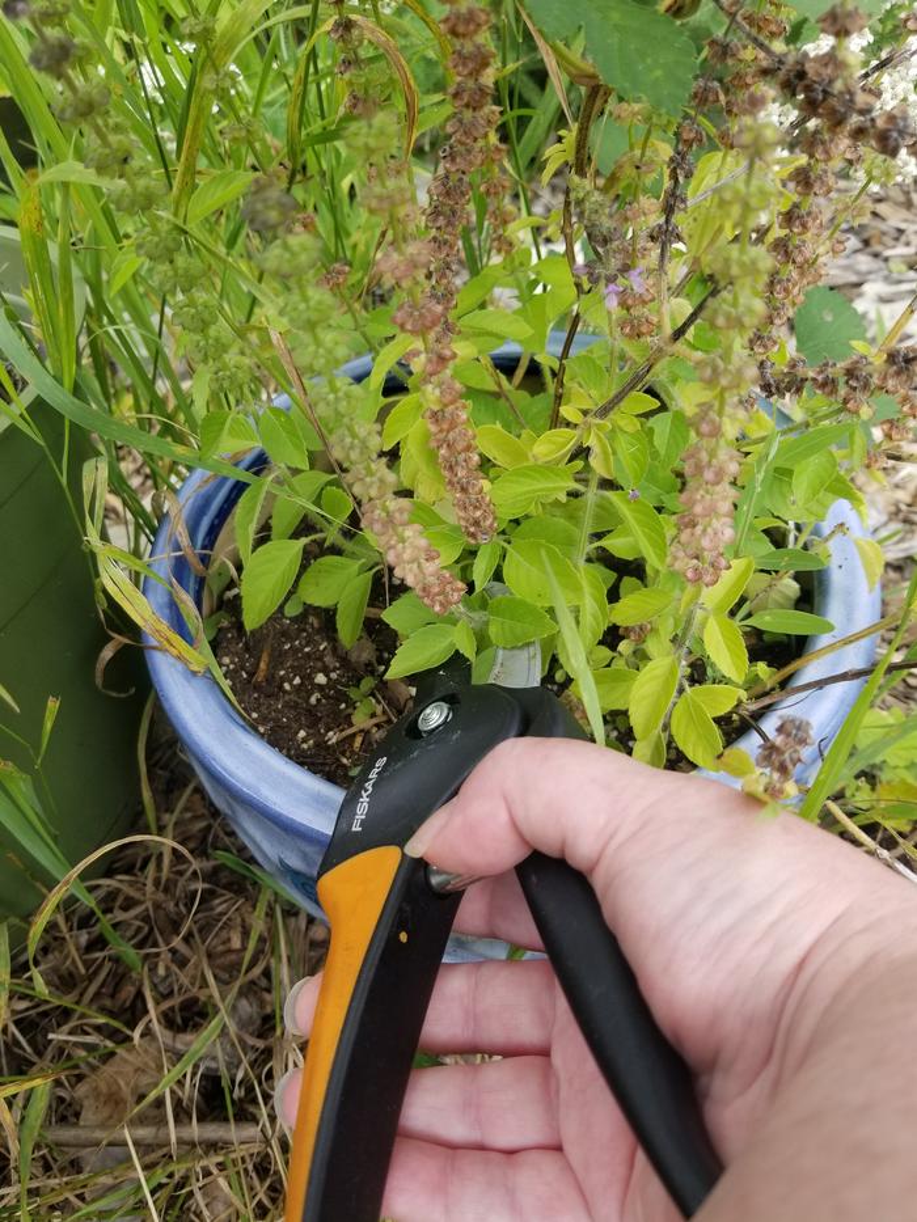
Q: How wide is the pruning shears, for grasping purposes?
A: Maybe 7.7 cm.
